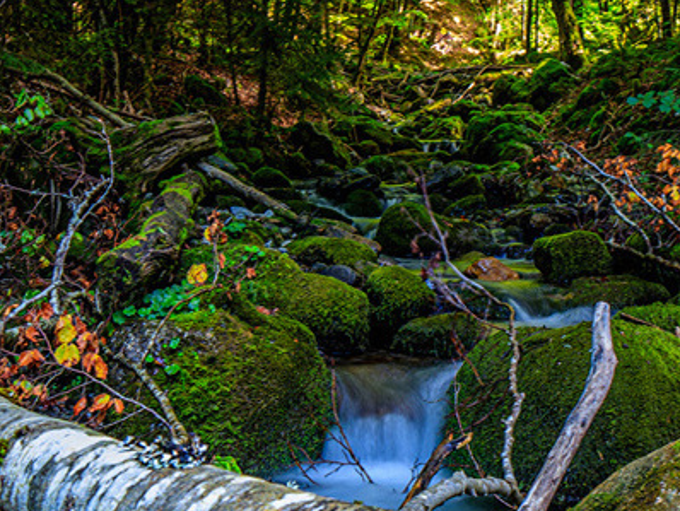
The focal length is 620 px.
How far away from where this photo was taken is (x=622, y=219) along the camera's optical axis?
673 cm

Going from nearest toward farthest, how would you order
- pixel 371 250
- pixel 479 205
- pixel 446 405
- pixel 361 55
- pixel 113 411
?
pixel 113 411
pixel 446 405
pixel 371 250
pixel 479 205
pixel 361 55

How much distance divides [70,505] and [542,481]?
208 centimetres

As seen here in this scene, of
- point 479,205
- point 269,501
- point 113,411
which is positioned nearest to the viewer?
point 269,501

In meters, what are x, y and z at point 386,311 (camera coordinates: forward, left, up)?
(6.52, -0.52, -0.57)

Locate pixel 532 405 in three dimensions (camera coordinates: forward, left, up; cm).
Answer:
(462, -146, -112)

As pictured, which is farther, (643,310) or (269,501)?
(643,310)

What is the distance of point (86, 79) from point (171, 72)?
3.26 metres

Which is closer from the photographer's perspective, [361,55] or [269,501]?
[269,501]

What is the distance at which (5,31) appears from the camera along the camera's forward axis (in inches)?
267

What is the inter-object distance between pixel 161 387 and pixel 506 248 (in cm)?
543

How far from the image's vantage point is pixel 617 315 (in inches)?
218

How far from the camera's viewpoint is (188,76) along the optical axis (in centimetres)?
1197

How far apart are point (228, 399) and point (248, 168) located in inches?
258

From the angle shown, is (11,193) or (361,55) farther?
(361,55)

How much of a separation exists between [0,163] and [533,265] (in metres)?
6.10

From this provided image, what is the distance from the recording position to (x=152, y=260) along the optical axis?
5.52m

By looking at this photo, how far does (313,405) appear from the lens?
5.43m

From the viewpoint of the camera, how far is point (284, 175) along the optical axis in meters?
11.0

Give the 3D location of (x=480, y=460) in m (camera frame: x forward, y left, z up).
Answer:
(4.82, -1.11, -1.57)

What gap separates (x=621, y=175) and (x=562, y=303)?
181cm

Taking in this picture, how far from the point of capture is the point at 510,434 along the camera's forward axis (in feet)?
10.4

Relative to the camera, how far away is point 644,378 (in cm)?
417
